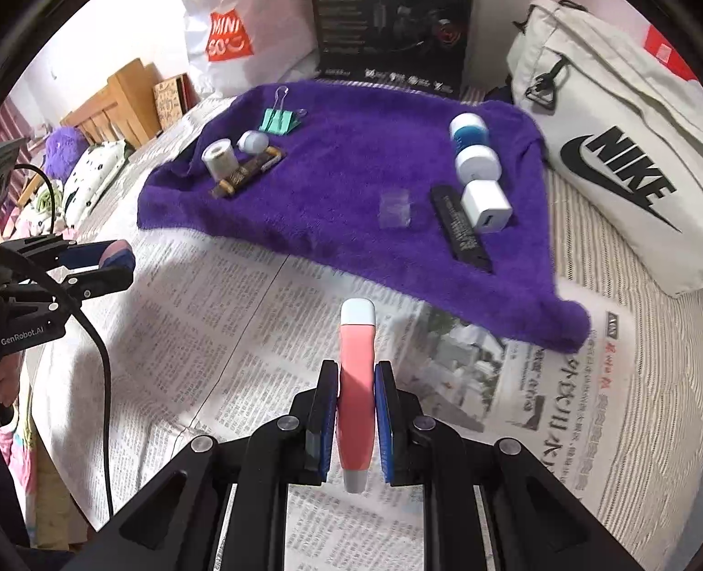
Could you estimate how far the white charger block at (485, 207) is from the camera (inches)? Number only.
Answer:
6.5
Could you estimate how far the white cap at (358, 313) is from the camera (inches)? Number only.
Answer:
5.0
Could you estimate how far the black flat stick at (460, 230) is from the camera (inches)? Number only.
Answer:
6.9
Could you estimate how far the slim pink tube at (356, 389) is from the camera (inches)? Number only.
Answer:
4.4
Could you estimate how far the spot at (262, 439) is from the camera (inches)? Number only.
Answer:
2.7
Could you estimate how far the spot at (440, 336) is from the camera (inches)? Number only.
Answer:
6.3
